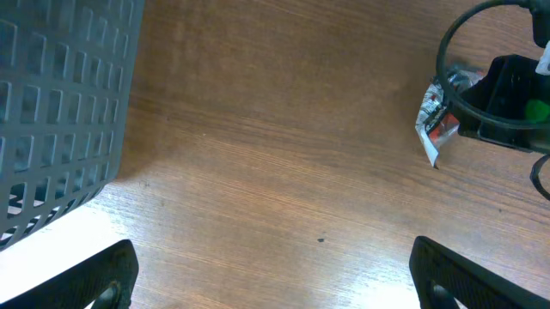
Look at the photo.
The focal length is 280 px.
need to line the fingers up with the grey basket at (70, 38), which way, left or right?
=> left
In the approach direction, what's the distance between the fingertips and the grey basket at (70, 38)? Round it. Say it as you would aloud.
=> seventeen centimetres
